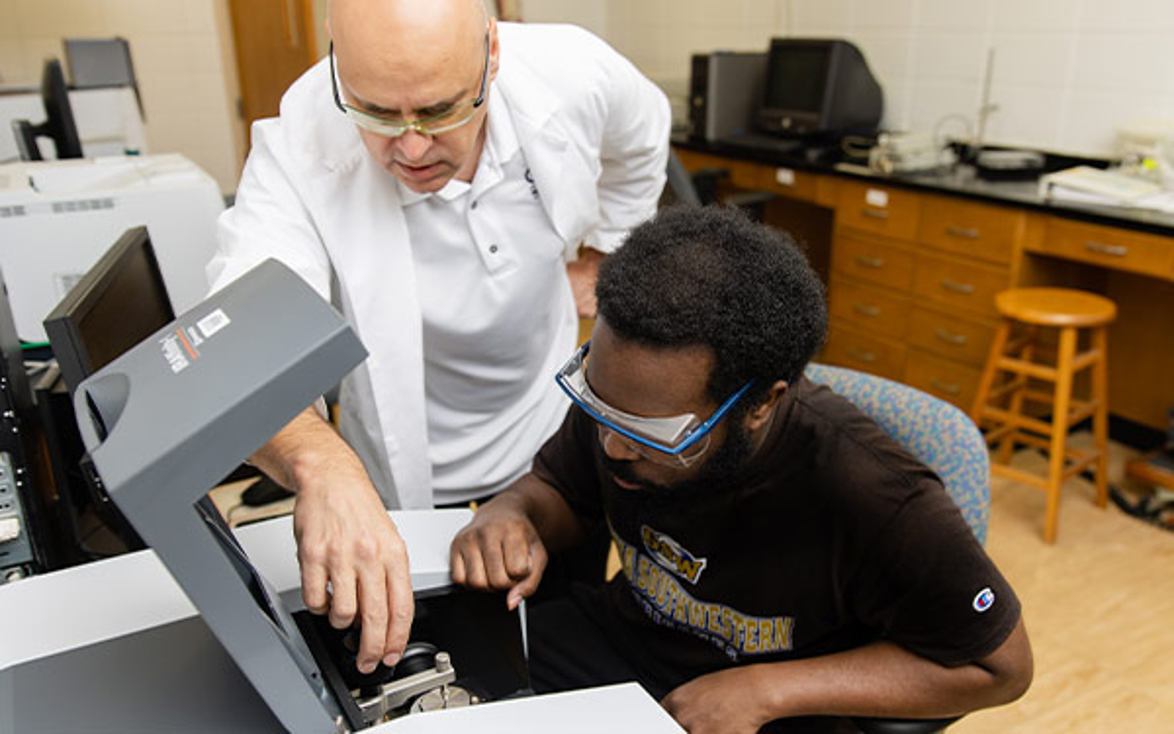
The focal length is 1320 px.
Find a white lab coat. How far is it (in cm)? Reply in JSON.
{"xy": [368, 228], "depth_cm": 145.7}
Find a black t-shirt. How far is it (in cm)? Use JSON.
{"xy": [789, 549], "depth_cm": 127.3}
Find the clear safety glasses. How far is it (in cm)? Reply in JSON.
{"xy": [638, 427], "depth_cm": 116.9}
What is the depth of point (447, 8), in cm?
125.3
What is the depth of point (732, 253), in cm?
119.2
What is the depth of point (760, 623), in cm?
129.9
